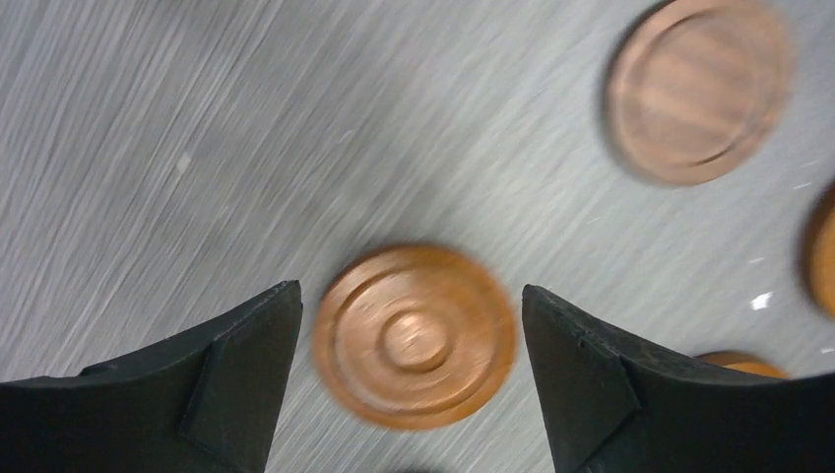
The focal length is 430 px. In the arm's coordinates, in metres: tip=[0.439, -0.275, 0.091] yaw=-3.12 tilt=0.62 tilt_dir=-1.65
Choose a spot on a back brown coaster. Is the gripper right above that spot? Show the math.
Back brown coaster: pixel (697, 91)
Going straight down, the gripper lands at: (403, 241)
Gap right in the image: about 0.142 m
Gap up in the image: about 0.072 m
Image right, in the arm's axes = (cos(yaw), sin(yaw)) = (cos(-3.12), sin(-3.12)) = (-1.000, -0.022)
Image up, in the arm's axes = (-sin(yaw), cos(yaw)) = (0.022, -1.000)
Move = gap right * image right + gap up * image up = 0.142 * (-1.000, -0.022) + 0.072 * (0.022, -1.000) = (-0.140, -0.075) m
Target = tip + move = (0.439, -0.275) + (-0.140, -0.075) = (0.299, -0.350) m
Length of the move = sqrt((-0.140)^2 + (-0.075)^2) = 0.159 m
Lined up (within 0.02 m)? 0.159 >= 0.02, so no
